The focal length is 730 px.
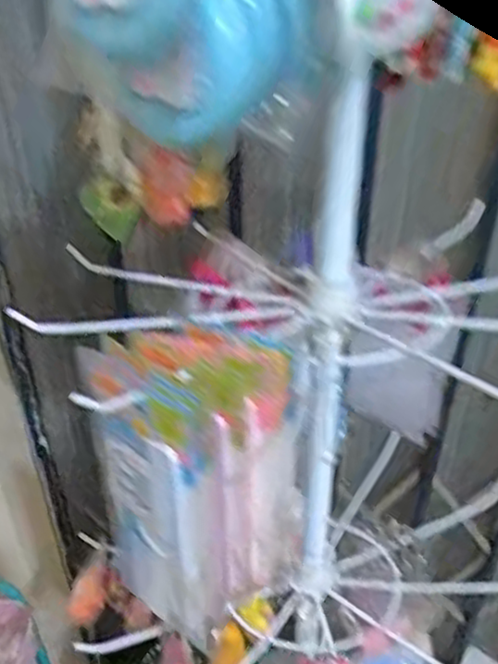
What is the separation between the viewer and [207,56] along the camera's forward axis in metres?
0.301

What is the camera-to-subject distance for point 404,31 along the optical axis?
0.327 metres

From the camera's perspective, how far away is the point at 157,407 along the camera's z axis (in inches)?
14.34

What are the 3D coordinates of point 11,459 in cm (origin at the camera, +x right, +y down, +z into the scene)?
(-36.7, 19.7, 108.3)

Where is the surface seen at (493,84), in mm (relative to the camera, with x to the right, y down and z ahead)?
(129, -128, 437)

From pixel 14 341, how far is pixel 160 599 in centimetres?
64.6

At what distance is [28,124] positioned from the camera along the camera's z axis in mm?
958

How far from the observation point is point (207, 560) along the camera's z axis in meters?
0.426

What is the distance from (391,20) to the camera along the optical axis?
0.320 m

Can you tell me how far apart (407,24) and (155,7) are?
10.5 cm

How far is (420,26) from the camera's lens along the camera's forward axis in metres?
0.330

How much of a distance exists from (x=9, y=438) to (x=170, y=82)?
0.869 m

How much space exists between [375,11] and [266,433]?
0.207 meters

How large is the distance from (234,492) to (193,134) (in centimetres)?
20.0

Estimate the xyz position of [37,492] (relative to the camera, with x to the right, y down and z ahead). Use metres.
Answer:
(-0.343, 0.258, 1.130)

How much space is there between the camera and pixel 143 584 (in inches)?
17.51

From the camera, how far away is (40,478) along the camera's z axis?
1.121 m
